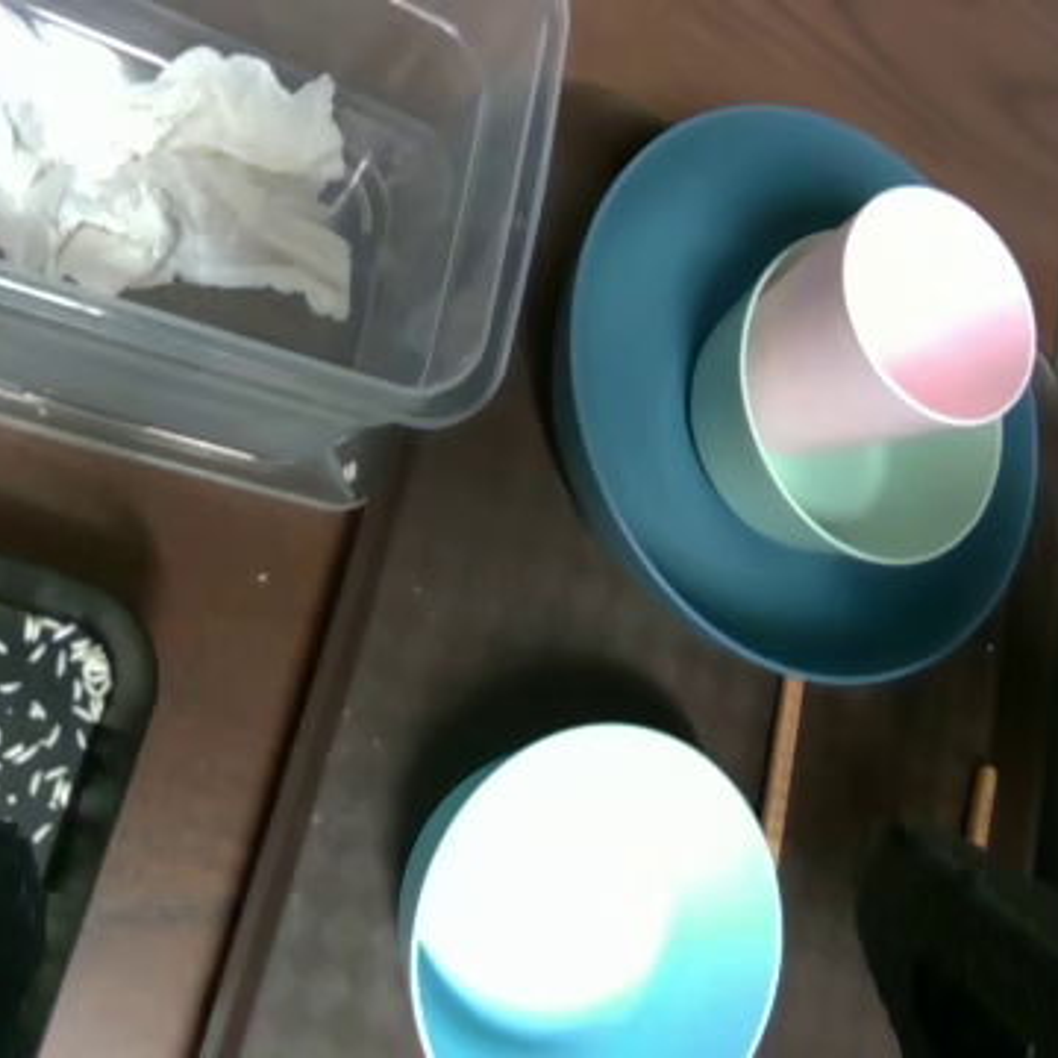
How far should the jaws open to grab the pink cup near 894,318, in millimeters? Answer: About 87 mm across.
